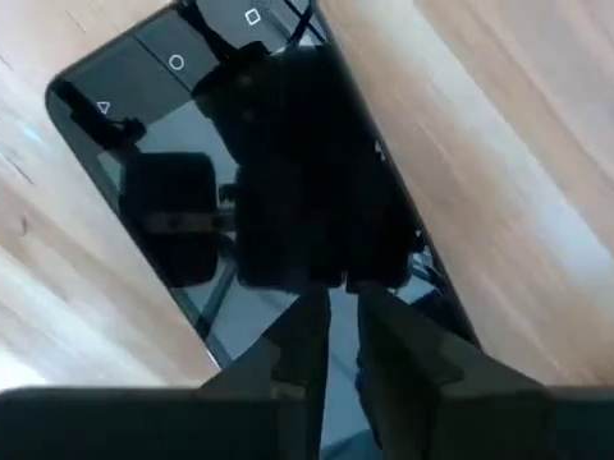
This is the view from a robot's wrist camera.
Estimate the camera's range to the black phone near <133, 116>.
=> 109 millimeters
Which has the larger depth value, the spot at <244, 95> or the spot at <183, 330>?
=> The spot at <183, 330>
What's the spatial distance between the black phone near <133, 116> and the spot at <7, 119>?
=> 38 millimeters
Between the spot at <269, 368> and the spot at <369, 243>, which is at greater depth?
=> The spot at <369, 243>
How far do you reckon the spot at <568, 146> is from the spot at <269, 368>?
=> 105 millimeters
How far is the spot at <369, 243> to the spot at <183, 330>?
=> 66 millimeters
